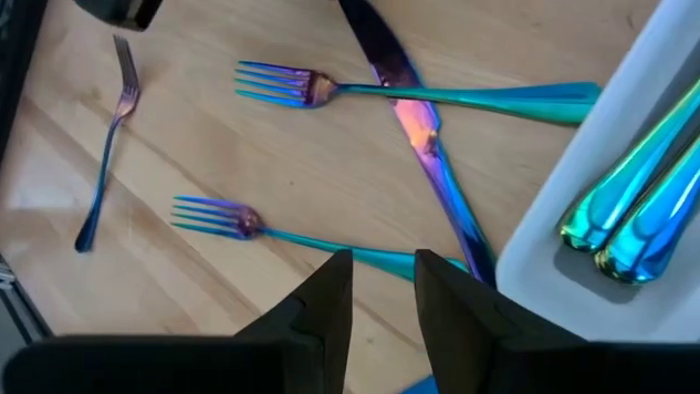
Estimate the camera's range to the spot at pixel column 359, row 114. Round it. 21 cm
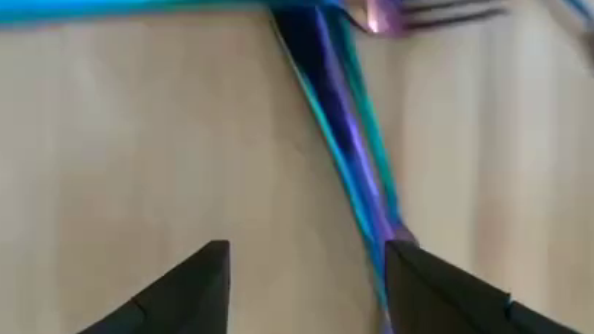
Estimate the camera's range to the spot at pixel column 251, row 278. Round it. 17 cm
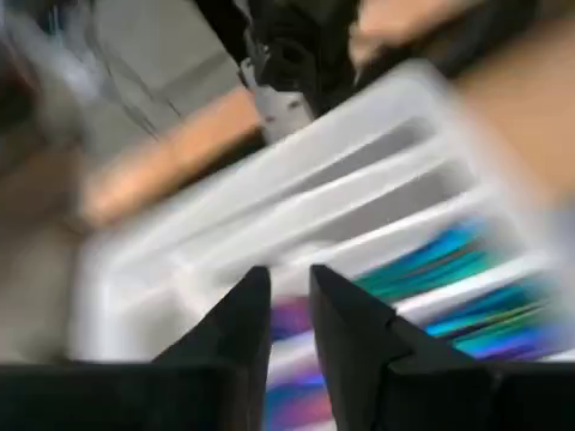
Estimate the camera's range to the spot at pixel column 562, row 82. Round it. 30 cm
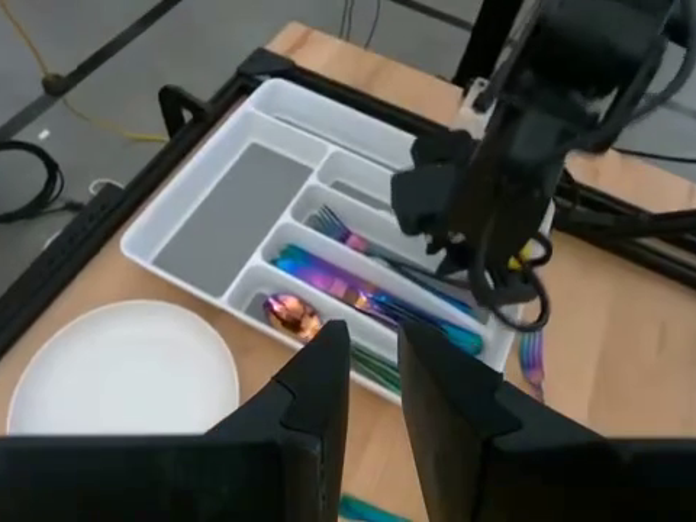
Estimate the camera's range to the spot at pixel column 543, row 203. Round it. 29 cm
